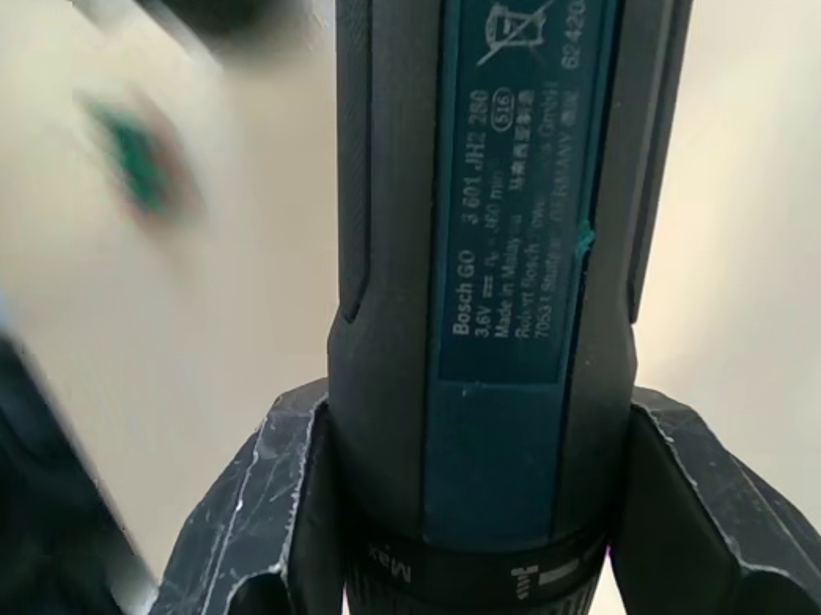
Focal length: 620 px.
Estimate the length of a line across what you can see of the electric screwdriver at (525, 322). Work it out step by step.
Real size ≈ 3.2 cm
Endpoints: (336, 319), (631, 325)
Size in the image = √((631 − 336)² + (325 − 319)²) = 295 px
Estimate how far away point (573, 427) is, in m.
0.067
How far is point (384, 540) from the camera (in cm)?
7.4
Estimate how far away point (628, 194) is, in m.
0.061
